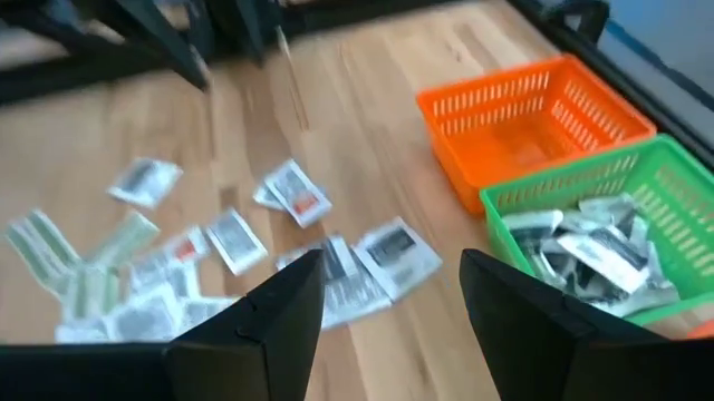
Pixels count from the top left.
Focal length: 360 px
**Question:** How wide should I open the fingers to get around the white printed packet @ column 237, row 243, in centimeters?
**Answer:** 3

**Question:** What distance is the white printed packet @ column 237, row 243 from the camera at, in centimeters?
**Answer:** 31

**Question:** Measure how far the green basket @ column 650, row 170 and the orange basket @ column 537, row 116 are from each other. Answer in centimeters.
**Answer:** 11

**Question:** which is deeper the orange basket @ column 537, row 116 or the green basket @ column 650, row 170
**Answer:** orange basket

